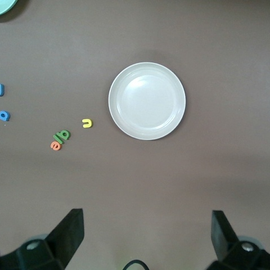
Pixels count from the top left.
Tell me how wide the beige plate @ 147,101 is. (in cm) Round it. 20cm.
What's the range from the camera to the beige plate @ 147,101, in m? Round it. 0.58m.
